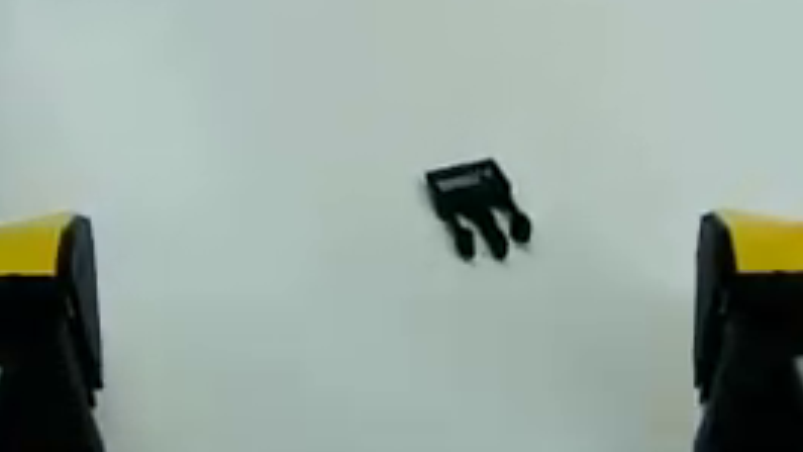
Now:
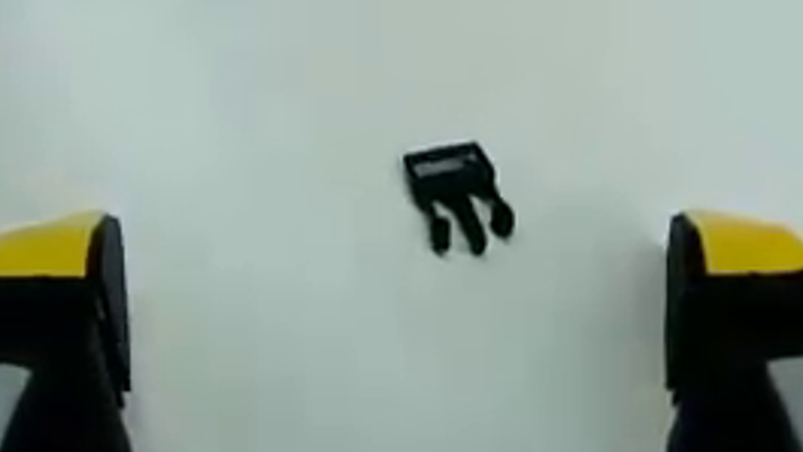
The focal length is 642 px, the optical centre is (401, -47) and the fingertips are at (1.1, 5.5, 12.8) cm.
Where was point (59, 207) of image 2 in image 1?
[32, 213]
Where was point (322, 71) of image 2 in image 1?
[334, 97]
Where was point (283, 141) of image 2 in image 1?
[301, 163]
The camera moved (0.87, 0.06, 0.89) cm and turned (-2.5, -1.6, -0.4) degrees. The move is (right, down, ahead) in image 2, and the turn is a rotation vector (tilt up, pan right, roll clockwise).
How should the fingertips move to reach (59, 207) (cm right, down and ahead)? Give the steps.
Match in image 1: (32, 213)
Lens distortion: too large to triangulate
Depth ~ 13.4 cm
Right of the camera ~ -8.5 cm
Down from the camera ~ 6.3 cm
Offset = (right, down, depth) - fingertips = (-8.5, 6.3, 13.4) - (1.1, 5.5, 12.8) = (-9.6, 0.8, 0.6) cm
Between the fingers? no
